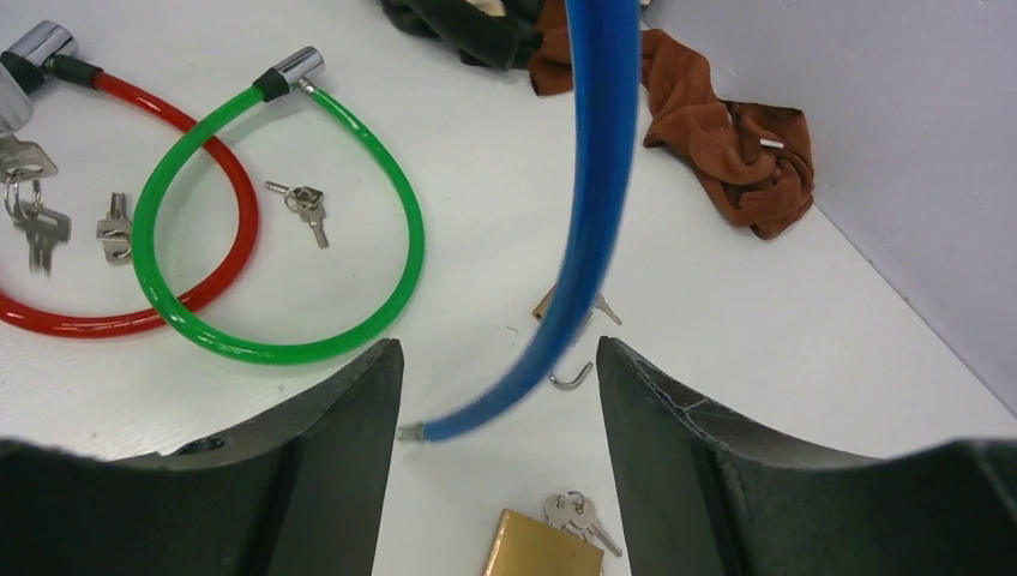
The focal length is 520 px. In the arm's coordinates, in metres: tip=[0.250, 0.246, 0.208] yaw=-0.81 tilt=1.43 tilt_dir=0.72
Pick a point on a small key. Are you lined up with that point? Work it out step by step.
Small key: at (43, 225)
Where the gripper would land if lowered straight down: (410, 478)
Error right in the image ≈ -0.242 m
Error up in the image ≈ 0.135 m
Image right, in the arm's axes = (cos(yaw), sin(yaw)) = (cos(-0.81), sin(-0.81)) = (0.689, -0.724)
Image up, in the arm's axes = (-sin(yaw), cos(yaw)) = (0.724, 0.689)
Move = error right × image right + error up × image up = -0.242 × (0.689, -0.724) + 0.135 × (0.724, 0.689) = (-0.069, 0.268) m
Target = tip + move = (0.250, 0.246) + (-0.069, 0.268) = (0.181, 0.514) m
Distance to move = √((-0.069)² + 0.268²) = 0.277 m
Lined up (within 0.02 m)? 0.277 ≥ 0.02, so no
